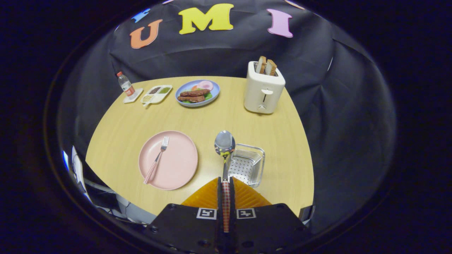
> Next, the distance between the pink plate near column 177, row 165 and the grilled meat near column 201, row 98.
That's roughly 292 millimetres.
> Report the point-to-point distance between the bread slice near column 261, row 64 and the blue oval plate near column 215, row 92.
The distance is about 252 millimetres.
